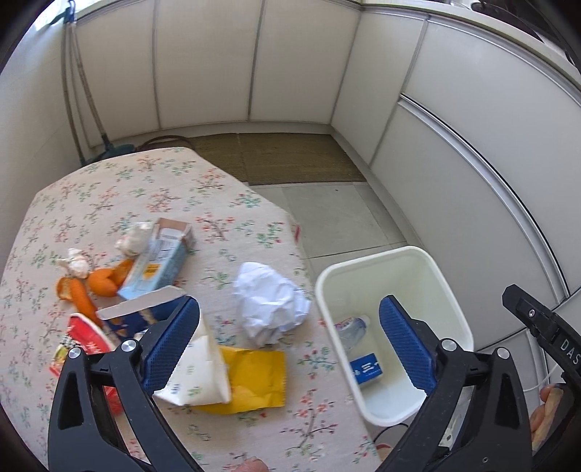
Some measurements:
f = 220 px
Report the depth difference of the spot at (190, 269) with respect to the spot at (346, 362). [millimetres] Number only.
44

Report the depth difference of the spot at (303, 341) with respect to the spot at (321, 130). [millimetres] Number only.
-826

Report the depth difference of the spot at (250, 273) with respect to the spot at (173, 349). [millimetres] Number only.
130

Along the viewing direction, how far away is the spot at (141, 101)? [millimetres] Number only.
636

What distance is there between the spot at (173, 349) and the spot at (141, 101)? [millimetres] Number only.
997

